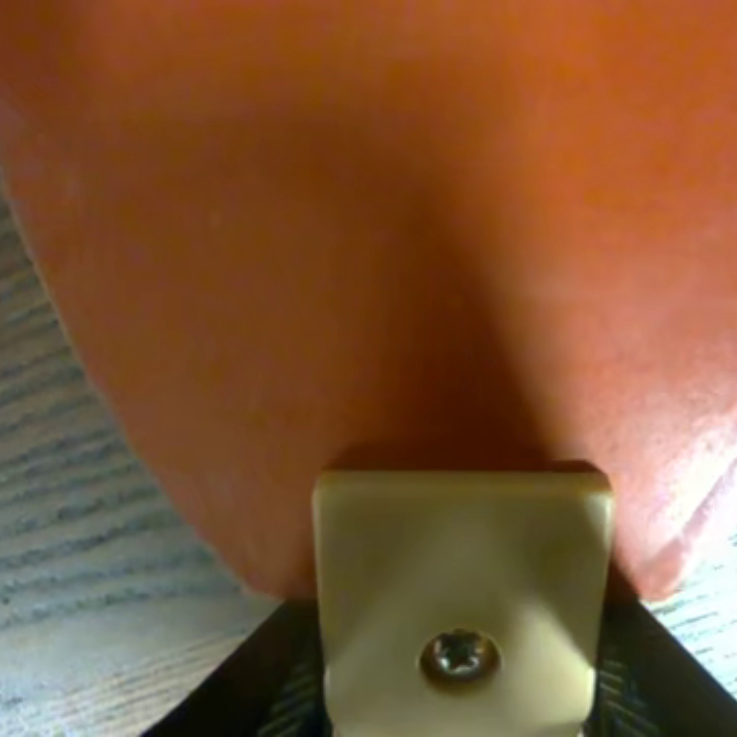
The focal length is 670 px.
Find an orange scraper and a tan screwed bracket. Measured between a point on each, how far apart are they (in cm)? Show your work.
Orange scraper: at (486, 236), depth ~ 7.8 cm
Tan screwed bracket: at (459, 553), depth ~ 7.3 cm
Difference across the image ~ 3.6 cm
Depth difference = 7.8 - 7.3 = 0.5 cm
Total distance = sqrt(difference across the image**2 + depth difference**2) = sqrt(3.6**2 + 0.5**2) = 3.6 cm
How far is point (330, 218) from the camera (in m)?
0.08
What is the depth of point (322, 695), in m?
0.08
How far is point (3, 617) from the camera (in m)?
0.10
